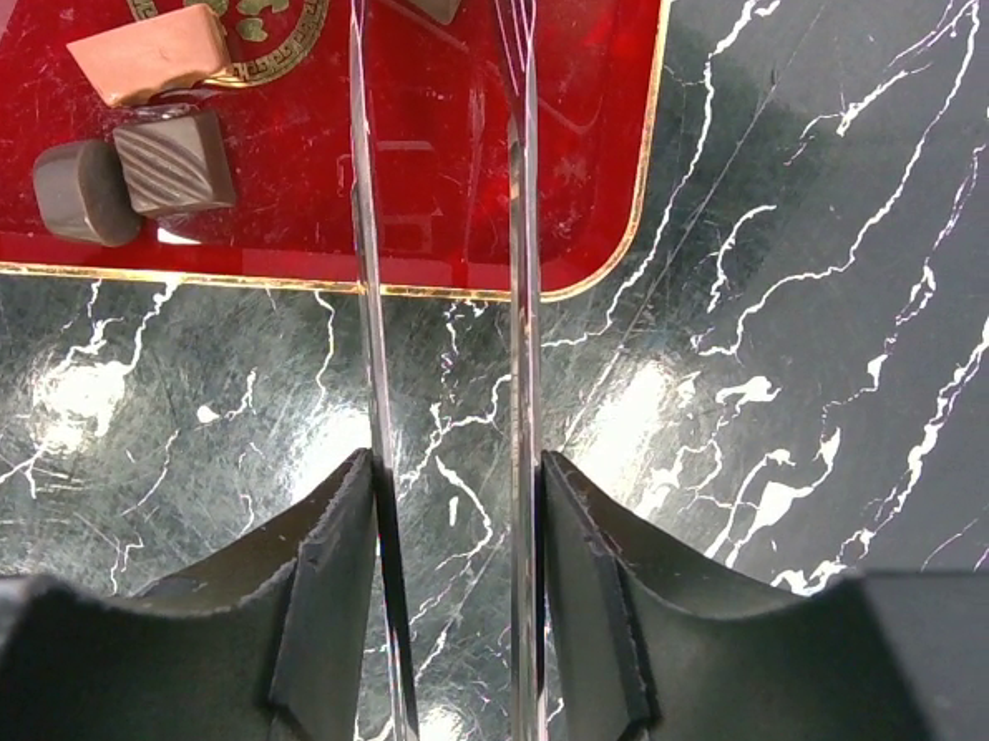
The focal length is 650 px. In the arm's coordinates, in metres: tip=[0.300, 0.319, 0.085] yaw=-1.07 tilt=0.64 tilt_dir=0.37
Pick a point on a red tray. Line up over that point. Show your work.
Red tray: pixel (10, 96)
Spot straight below the gripper: (438, 389)
Offset right in the picture ≈ -0.118 m
Offset up in the picture ≈ 0.090 m
Picture right, in the arm's axes = (cos(yaw), sin(yaw)) = (cos(-1.07), sin(-1.07)) = (0.480, -0.877)
Picture up, in the arm's axes = (-sin(yaw), cos(yaw)) = (0.877, 0.480)
Move = offset right × picture right + offset up × picture up = -0.118 × (0.480, -0.877) + 0.090 × (0.877, 0.480) = (0.022, 0.147) m
Target = tip + move = (0.300, 0.319) + (0.022, 0.147) = (0.322, 0.466) m
Length of the move = √(0.022² + 0.147²) = 0.149 m
Already lined up (within 0.02 m)? 0.149 ≥ 0.02, so no
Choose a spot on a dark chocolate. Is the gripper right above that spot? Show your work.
Dark chocolate: pixel (176, 168)
Spot straight below the gripper: (438, 389)
Offset right in the picture ≈ -0.071 m
Offset up in the picture ≈ 0.070 m
Picture right, in the arm's axes = (cos(yaw), sin(yaw)) = (cos(-1.07), sin(-1.07)) = (0.480, -0.877)
Picture up, in the arm's axes = (-sin(yaw), cos(yaw)) = (0.877, 0.480)
Move = offset right × picture right + offset up × picture up = -0.071 × (0.480, -0.877) + 0.070 × (0.877, 0.480) = (0.027, 0.096) m
Target = tip + move = (0.300, 0.319) + (0.027, 0.096) = (0.327, 0.415) m
Length of the move = √(0.027² + 0.096²) = 0.100 m
Lined up (within 0.02 m)? 0.100 ≥ 0.02, so no
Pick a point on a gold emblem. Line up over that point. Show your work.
Gold emblem: pixel (279, 33)
Spot straight below the gripper: (438, 389)
Offset right in the picture ≈ -0.044 m
Offset up in the picture ≈ 0.107 m
Picture right, in the arm's axes = (cos(yaw), sin(yaw)) = (cos(-1.07), sin(-1.07)) = (0.480, -0.877)
Picture up, in the arm's axes = (-sin(yaw), cos(yaw)) = (0.877, 0.480)
Move = offset right × picture right + offset up × picture up = -0.044 × (0.480, -0.877) + 0.107 × (0.877, 0.480) = (0.073, 0.090) m
Target = tip + move = (0.300, 0.319) + (0.073, 0.090) = (0.373, 0.409) m
Length of the move = √(0.073² + 0.090²) = 0.116 m
Already lined up (within 0.02 m)? 0.116 ≥ 0.02, so no
